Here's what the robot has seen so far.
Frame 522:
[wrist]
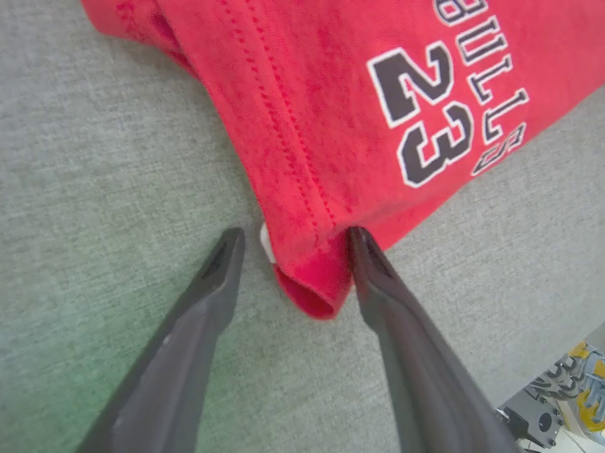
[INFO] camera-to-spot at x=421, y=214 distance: 12 centimetres.
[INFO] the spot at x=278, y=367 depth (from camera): 11 centimetres.
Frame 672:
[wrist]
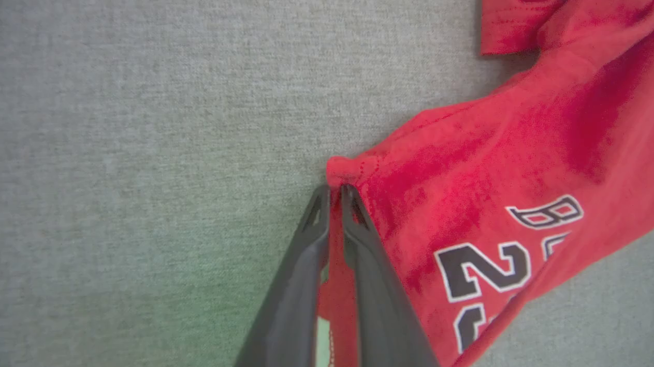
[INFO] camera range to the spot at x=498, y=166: 12 centimetres.
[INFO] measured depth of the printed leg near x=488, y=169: 12 centimetres.
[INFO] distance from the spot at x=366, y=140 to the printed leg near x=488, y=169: 6 centimetres.
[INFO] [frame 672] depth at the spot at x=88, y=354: 9 centimetres.
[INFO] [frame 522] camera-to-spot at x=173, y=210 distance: 9 centimetres.
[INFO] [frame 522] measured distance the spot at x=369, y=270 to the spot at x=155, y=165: 7 centimetres.
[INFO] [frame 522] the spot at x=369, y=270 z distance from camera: 9 centimetres.
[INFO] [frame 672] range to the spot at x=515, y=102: 12 centimetres.
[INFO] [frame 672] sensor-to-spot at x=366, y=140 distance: 11 centimetres.
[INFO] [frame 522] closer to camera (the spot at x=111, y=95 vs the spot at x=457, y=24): The spot at x=111, y=95.
